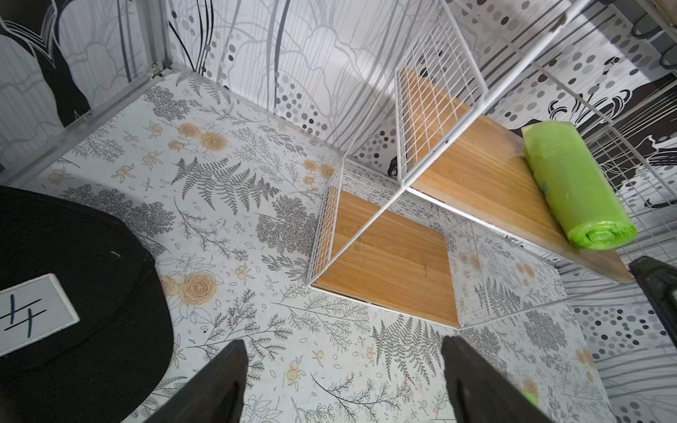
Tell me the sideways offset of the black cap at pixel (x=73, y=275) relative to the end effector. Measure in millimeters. left 235 mm
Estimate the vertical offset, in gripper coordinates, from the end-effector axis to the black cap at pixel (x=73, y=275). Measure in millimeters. down 51 mm
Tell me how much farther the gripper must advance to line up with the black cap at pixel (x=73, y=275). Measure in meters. about 0.100 m
